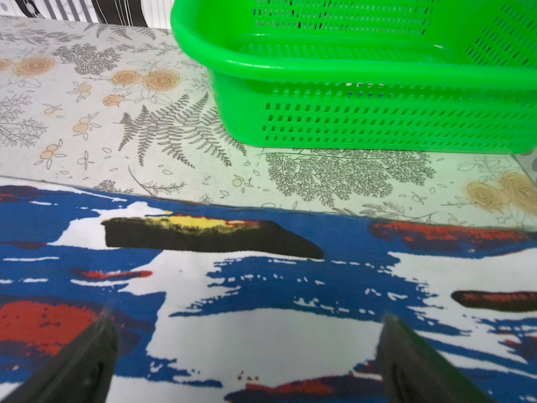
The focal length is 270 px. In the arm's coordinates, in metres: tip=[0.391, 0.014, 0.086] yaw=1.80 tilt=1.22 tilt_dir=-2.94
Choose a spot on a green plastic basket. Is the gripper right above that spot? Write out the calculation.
Green plastic basket: at (357, 47)
Going straight down, the gripper lands at: (240, 371)
Error right in the picture ≈ 0.149 m
Error up in the picture ≈ 0.343 m
Picture right, in the arm's axes = (cos(yaw), sin(yaw)) = (cos(1.80), sin(1.80)) = (-0.227, 0.974)
Picture up, in the arm's axes = (-sin(yaw), cos(yaw)) = (-0.974, -0.227)
Move = error right * picture right + error up * picture up = 0.149 * (-0.227, 0.974) + 0.343 * (-0.974, -0.227) = (-0.368, 0.067) m
Target = tip + move = (0.391, 0.014) + (-0.368, 0.067) = (0.023, 0.081) m
Distance to move = sqrt((-0.368)^2 + 0.067^2) = 0.374 m
Lined up (within 0.02 m)? 0.374 >= 0.02, so no
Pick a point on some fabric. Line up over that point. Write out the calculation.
Fabric: at (247, 299)
Going straight down, the gripper lands at: (240, 371)
Error right in the picture ≈ 0.003 m
Error up in the picture ≈ 0.035 m
Picture right, in the arm's axes = (cos(yaw), sin(yaw)) = (cos(1.80), sin(1.80)) = (-0.227, 0.974)
Picture up, in the arm's axes = (-sin(yaw), cos(yaw)) = (-0.974, -0.227)
Move = error right * picture right + error up * picture up = 0.003 * (-0.227, 0.974) + 0.035 * (-0.974, -0.227) = (-0.035, -0.005) m
Target = tip + move = (0.391, 0.014) + (-0.035, -0.005) = (0.356, 0.009) m
Distance to move = sqrt((-0.035)^2 + (-0.005)^2) = 0.035 m
Lined up to begin with (within 0.02 m)? 0.035 >= 0.02, so no
